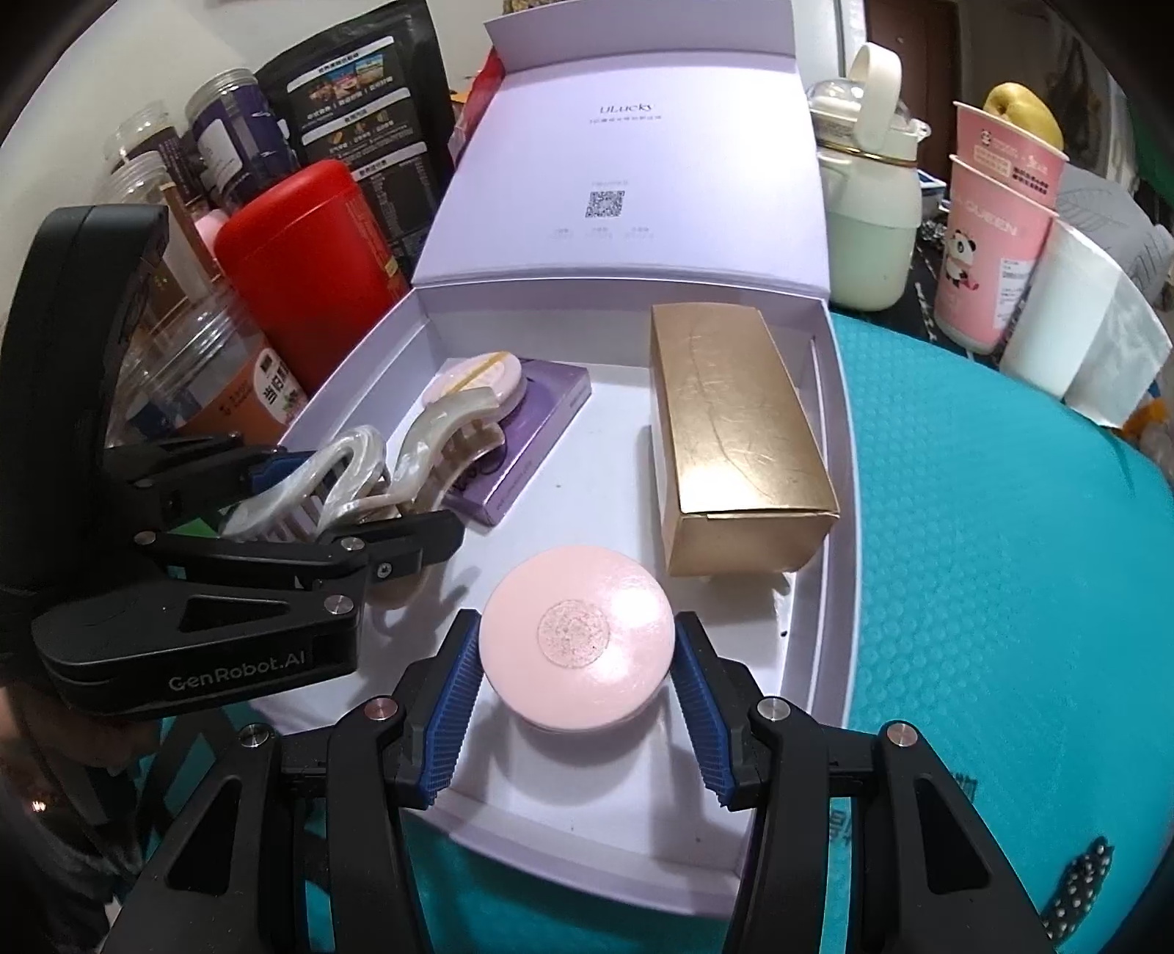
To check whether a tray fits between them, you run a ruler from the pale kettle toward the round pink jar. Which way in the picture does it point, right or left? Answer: Left.
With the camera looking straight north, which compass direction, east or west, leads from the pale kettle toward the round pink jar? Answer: West.
